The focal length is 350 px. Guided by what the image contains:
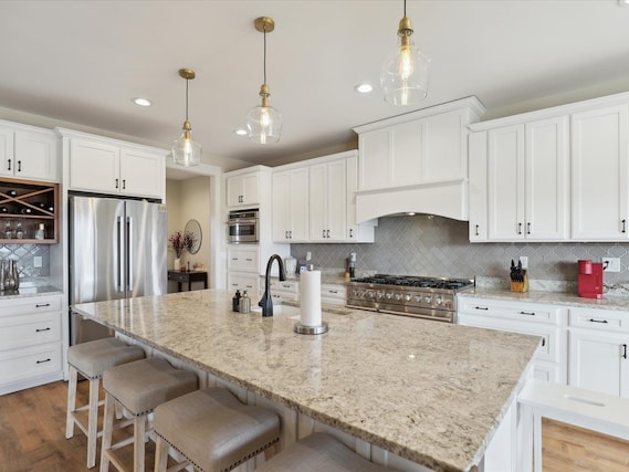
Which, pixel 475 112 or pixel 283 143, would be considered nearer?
pixel 475 112

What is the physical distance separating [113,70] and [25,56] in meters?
0.53

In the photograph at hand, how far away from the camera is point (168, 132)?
163 inches

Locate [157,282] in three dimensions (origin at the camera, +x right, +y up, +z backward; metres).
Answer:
(-1.79, -0.53, -4.02)

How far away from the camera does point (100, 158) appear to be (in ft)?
12.2

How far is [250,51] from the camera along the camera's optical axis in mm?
2381

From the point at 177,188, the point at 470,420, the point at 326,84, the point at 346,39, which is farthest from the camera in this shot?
the point at 177,188

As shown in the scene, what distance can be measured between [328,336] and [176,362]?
41.1 inches

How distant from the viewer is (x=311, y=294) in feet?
5.29

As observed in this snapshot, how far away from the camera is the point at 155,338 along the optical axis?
1.54 meters

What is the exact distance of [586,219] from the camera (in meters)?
2.63

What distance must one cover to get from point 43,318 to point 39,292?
25 centimetres

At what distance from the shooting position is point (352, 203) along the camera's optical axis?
403 centimetres

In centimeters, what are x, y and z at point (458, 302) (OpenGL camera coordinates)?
(125, -58, -297)

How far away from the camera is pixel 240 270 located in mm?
5036

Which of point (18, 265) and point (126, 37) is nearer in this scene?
point (126, 37)

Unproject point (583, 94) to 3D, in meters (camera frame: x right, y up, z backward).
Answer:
(2.31, 1.21, -2.88)

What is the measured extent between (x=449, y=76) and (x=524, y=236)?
1470 millimetres

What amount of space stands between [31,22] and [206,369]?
235 centimetres

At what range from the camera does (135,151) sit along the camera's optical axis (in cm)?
398

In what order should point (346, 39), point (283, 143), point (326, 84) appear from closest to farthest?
1. point (346, 39)
2. point (326, 84)
3. point (283, 143)

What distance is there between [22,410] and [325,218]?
3.29 metres

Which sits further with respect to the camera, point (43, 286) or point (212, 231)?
point (212, 231)
